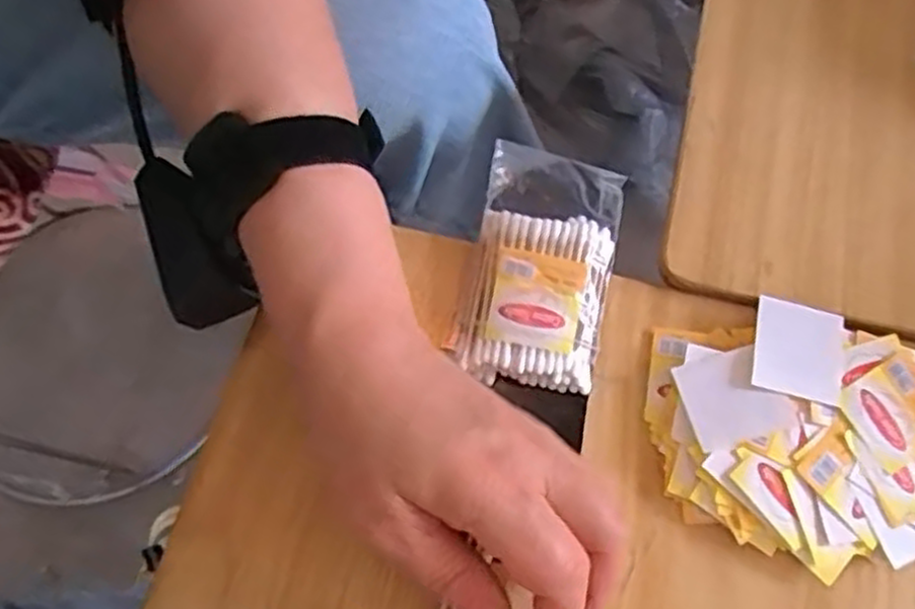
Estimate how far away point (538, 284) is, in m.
0.34
